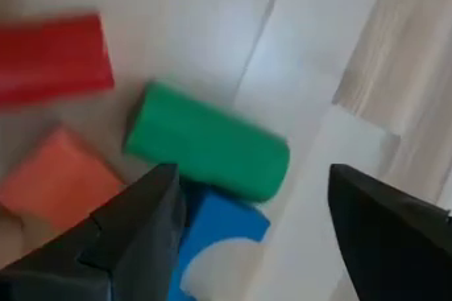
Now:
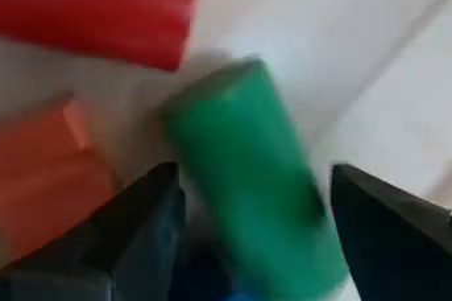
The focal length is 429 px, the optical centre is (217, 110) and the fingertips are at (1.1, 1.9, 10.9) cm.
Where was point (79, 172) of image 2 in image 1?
[83, 169]
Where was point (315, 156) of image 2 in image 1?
[235, 110]
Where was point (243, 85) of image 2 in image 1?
[154, 105]
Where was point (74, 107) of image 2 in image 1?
[63, 133]
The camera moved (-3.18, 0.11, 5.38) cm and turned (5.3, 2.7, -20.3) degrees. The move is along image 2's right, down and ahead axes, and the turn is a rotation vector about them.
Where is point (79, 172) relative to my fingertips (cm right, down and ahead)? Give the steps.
Match in image 1: (83, 169)
Lens distortion: small
With the camera's turn undone = (83, 169) rotated by (-5.3, -2.7, 20.3) degrees = (39, 155)
Disparity in x = 39 - 79 = -40 px
Pixels from centre = 39 - 217 = -178 px
Depth = (focal length * move right - pixels from centre * move ahead) / disparity = (429 * (-3.18) - (-178) * 5.38) / (-40) = (-1364.22 - (-957.64)) / (-40) = -406.58 / (-40) = 10.2 cm
Right of the camera = (x - centre x) * depth / focal length = (79 - 217) * 10.2 / 429 = -3.3 cm
Down from the camera = (y - centre y) * depth / focal length = (172 - 110) * 10.2 / 429 = 1.5 cm
Offset = (right, down, depth) - fingertips = (-3.3, 1.5, 10.2) - (1.1, 1.9, 10.9) = (-4.4, -0.4, -0.7) cm
Would closing now pinch that exact spot? maybe
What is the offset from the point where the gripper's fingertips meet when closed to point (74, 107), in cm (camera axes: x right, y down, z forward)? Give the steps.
Match in image 1: (63, 133)
Lens distortion: small
With the camera's turn undone = (63, 133) rotated by (-5.3, -2.7, 20.3) degrees = (34, 113)
Disparity in x = 34 - 74 = -40 px
Pixels from centre = 34 - 217 = -183 px
Depth = (focal length * move right - pixels from centre * move ahead) / disparity = (429 * (-3.18) - (-183) * 5.38) / (-40) = (-1364.22 - (-984.54)) / (-40) = -379.68 / (-40) = 9.5 cm
Right of the camera = (x - centre x) * depth / focal length = (74 - 217) * 9.5 / 429 = -3.2 cm
Down from the camera = (y - centre y) * depth / focal length = (107 - 110) * 9.5 / 429 = -0.1 cm
Offset = (right, down, depth) - fingertips = (-3.2, -0.1, 9.5) - (1.1, 1.9, 10.9) = (-4.3, -2.0, -1.4) cm
Would closing now pinch that exact spot? no
